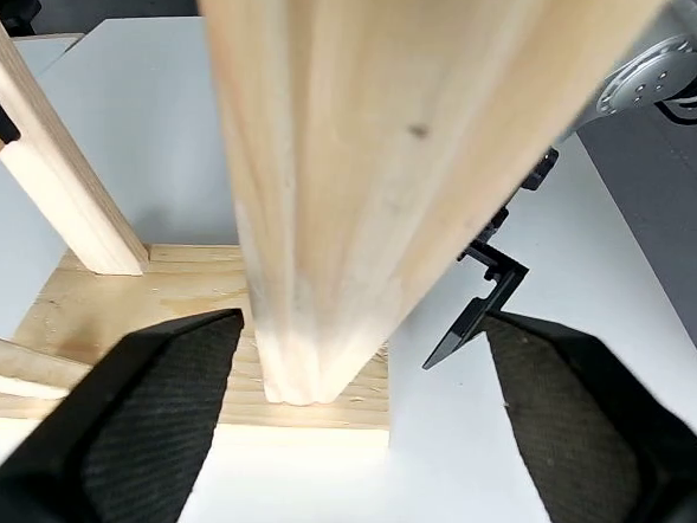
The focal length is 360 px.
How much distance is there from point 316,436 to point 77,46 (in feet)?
2.112

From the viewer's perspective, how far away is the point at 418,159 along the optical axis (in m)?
0.065

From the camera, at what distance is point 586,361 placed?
2.39 inches

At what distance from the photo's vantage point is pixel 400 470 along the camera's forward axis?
0.602ft

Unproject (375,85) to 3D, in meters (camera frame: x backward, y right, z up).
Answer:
(-0.056, 0.004, 0.026)

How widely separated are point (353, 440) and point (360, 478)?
0.019m

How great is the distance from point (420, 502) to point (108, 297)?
0.738 feet

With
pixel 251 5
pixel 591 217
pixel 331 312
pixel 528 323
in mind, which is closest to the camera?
pixel 251 5

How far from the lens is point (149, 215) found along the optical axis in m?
0.316

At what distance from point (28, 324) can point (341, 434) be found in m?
0.200

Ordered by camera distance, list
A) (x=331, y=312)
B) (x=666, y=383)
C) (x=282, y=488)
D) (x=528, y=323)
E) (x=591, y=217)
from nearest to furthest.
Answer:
(x=528, y=323), (x=331, y=312), (x=282, y=488), (x=666, y=383), (x=591, y=217)

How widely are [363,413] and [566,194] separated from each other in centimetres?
28.2

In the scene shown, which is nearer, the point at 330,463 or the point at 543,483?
the point at 543,483

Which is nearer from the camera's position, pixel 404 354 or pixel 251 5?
pixel 251 5

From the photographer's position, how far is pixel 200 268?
0.822 feet

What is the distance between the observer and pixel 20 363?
0.163 meters

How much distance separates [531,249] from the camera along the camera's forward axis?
291 millimetres

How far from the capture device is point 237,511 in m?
0.172

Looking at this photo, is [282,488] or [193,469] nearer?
[193,469]

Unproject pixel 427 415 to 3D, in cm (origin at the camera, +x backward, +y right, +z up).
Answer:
(-20.2, 4.7, -9.1)

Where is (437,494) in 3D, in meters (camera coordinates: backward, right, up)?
(-0.176, 0.046, -0.121)

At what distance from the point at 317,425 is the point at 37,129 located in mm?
203

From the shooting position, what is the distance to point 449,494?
176 mm
